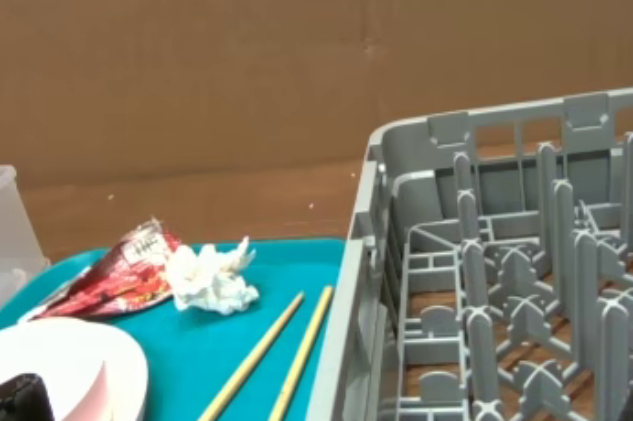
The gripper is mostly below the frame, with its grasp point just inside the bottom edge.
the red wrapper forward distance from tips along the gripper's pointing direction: 32 cm.
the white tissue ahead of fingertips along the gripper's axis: 28 cm.
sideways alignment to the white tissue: 9 cm to the left.
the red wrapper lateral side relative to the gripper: Left.
